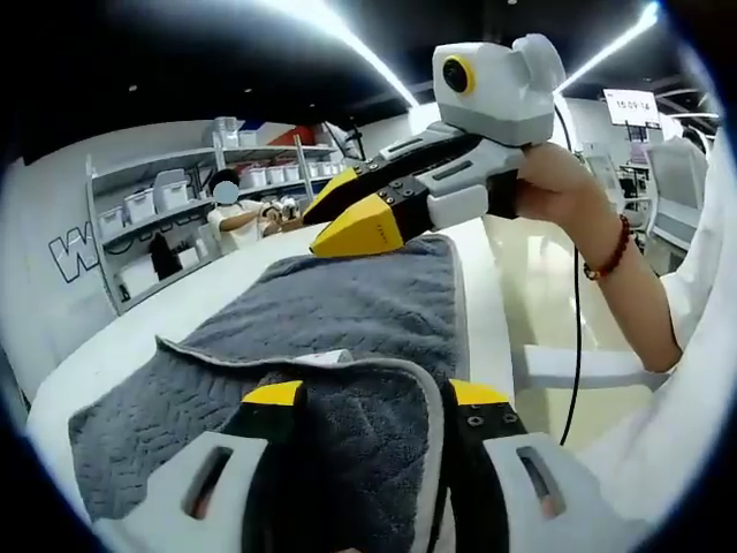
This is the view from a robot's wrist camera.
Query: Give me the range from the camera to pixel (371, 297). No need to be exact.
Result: 25 cm
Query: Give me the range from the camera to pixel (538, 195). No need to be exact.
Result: 14 cm
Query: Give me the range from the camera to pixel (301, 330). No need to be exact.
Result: 22 cm
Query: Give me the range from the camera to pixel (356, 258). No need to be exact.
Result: 40 cm
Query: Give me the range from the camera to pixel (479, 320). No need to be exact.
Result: 18 cm
